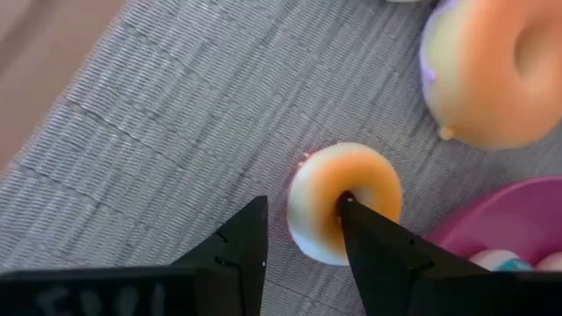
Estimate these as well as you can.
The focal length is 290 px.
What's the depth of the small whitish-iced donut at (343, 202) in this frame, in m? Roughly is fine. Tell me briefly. Somewhere near 0.11 m.
